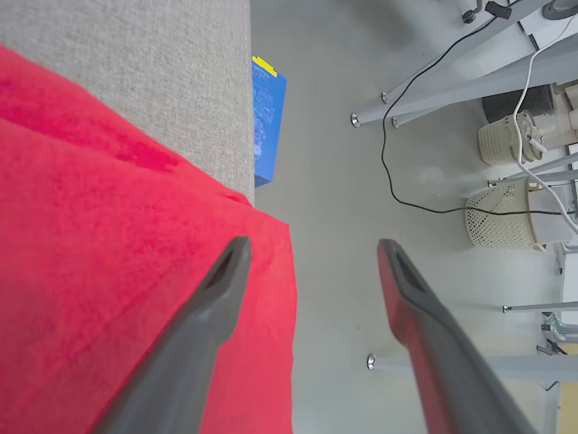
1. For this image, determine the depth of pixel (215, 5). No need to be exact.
23 centimetres
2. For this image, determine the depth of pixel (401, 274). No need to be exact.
9 centimetres
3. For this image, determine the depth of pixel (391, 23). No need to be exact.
136 centimetres
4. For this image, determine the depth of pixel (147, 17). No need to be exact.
18 centimetres
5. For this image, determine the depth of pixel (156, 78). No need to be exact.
18 centimetres
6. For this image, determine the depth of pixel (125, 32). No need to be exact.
16 centimetres
